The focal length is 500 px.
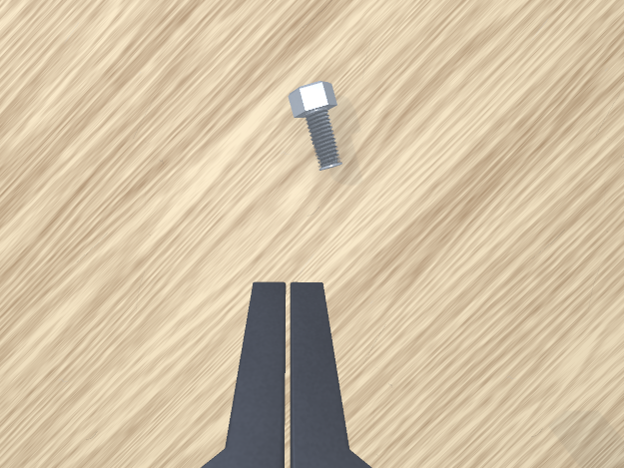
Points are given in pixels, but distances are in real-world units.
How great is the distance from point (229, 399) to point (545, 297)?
16.9 centimetres

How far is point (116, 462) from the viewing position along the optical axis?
25.5cm

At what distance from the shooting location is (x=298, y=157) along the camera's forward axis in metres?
0.250

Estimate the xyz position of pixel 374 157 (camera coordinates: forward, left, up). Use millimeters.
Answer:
(252, -31, 38)

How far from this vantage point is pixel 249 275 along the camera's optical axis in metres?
0.253

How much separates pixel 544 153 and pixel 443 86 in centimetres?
6.0

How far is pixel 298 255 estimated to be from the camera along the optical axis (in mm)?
254

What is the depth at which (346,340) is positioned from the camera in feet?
0.845

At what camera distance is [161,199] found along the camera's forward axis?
248mm

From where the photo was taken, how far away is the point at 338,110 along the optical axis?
25.0 centimetres

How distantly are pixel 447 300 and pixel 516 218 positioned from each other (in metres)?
0.054

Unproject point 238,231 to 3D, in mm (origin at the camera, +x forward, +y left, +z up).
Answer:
(251, 37, 2)

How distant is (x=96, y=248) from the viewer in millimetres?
248

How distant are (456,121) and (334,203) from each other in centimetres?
7.2
